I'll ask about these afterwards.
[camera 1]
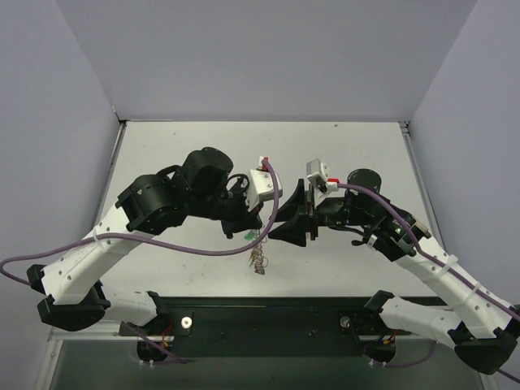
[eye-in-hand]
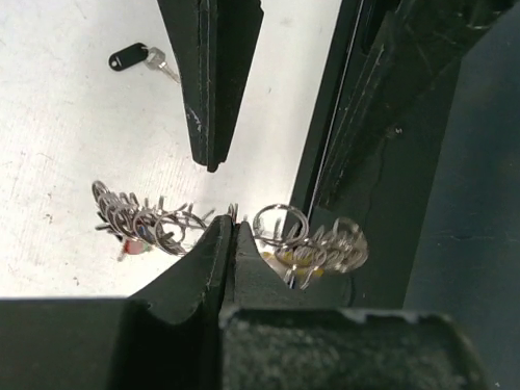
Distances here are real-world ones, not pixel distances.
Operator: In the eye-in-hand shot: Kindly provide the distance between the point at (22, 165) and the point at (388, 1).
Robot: About 47.5 cm.
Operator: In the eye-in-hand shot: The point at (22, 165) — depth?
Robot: About 46.3 cm.
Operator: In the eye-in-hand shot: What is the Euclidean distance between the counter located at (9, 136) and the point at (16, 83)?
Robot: About 6.3 cm.
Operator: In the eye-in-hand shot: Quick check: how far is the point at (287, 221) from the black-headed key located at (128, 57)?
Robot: About 26.8 cm.
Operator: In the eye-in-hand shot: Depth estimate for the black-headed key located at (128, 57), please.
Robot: About 46.9 cm.
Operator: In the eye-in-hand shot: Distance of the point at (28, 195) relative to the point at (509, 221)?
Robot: About 57.6 cm.
